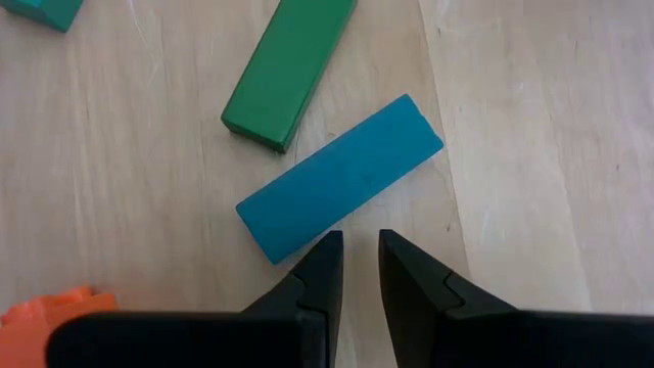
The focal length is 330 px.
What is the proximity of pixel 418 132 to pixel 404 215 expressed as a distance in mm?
31

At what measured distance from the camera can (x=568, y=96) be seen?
0.14 meters

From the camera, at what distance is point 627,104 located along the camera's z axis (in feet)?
0.46

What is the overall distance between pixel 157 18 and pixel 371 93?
0.09m

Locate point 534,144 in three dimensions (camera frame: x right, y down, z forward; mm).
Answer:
(84, -17, 134)

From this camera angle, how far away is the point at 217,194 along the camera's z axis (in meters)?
0.12

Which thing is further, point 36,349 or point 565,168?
point 565,168

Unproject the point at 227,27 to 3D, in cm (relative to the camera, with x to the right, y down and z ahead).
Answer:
(-4.0, -6.3, 13.0)

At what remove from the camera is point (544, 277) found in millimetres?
127

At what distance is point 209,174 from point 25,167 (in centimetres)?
6.5

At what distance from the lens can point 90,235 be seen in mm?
116

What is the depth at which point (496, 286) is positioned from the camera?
0.12m

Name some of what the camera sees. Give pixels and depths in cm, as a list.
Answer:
- green bar (289, 73): 11.6 cm
- teal bar (340, 176): 11.3 cm

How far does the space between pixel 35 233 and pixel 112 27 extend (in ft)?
0.27

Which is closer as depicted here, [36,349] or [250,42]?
[36,349]

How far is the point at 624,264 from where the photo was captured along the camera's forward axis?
0.13 metres

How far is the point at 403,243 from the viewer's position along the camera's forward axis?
0.09m

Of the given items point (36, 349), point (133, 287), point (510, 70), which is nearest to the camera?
point (36, 349)
